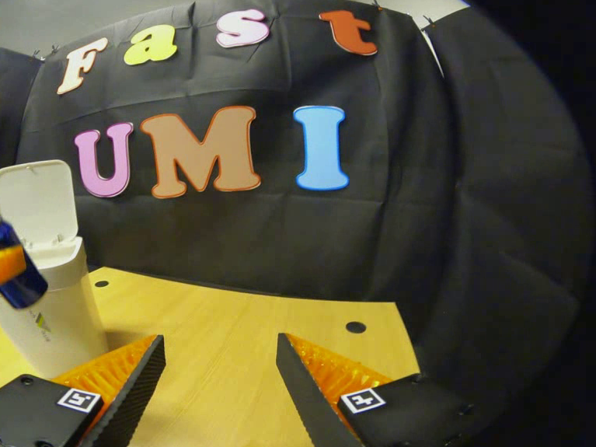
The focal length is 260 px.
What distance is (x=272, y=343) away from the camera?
0.502 metres

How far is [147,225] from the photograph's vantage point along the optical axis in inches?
28.90

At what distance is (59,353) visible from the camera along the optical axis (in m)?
0.226

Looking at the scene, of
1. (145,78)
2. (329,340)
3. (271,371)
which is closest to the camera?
(271,371)

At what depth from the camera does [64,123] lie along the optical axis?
62.7 centimetres

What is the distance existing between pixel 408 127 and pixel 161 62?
0.846 meters

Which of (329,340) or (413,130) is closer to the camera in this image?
(329,340)

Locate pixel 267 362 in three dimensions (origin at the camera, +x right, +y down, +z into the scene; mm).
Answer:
(-41, 308, 435)

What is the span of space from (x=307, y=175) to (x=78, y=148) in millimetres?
835

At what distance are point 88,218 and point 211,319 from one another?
66.7cm

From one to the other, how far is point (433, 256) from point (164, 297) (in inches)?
34.04

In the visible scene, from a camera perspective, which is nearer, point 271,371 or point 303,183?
point 271,371

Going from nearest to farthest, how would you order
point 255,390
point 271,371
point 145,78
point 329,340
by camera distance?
point 255,390 → point 271,371 → point 329,340 → point 145,78

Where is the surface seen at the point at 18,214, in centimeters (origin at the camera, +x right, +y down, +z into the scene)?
(-51.6, -4.2, 26.2)

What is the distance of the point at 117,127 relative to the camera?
0.660 meters

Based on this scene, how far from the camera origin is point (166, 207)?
725mm

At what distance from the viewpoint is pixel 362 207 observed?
2.403 feet

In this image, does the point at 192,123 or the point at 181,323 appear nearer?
the point at 181,323

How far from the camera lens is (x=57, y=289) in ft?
0.759

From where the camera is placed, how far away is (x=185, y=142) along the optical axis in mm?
679

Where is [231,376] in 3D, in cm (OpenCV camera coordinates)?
(-10.2, 31.8, 38.0)

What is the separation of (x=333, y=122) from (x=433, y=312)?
0.785 m

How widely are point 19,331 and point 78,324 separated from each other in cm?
11.7
